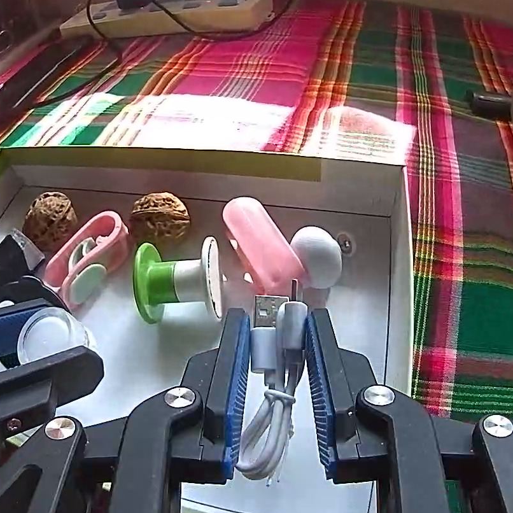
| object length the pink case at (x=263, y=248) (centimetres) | 4.6 |
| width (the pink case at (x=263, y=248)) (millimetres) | 20 |
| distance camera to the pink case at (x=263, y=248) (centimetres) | 15.5 |
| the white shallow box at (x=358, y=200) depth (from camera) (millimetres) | 183 |
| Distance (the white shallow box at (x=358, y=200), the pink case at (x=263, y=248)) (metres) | 0.057 |
